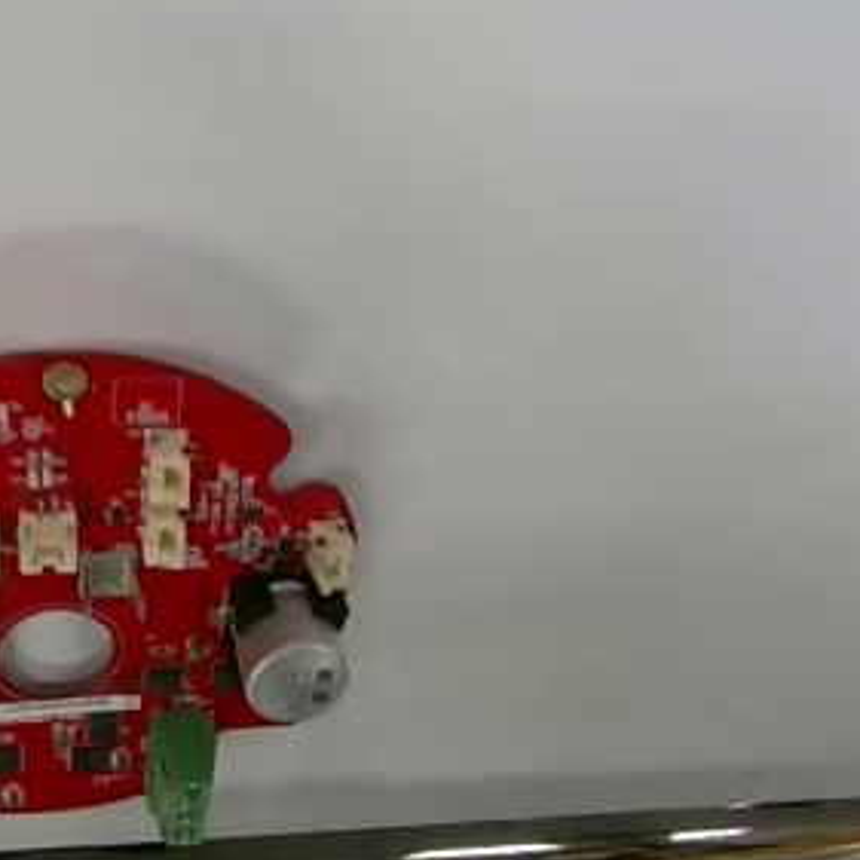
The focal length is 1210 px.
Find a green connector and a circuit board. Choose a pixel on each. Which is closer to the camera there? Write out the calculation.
Green connector: at (182, 751), depth ≈ 19.7 cm
Circuit board: at (151, 518), depth ≈ 17.5 cm
Depths: 17.5 < 19.7
Closer: circuit board
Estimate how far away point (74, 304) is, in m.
0.177
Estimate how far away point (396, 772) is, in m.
0.218
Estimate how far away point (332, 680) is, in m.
0.181
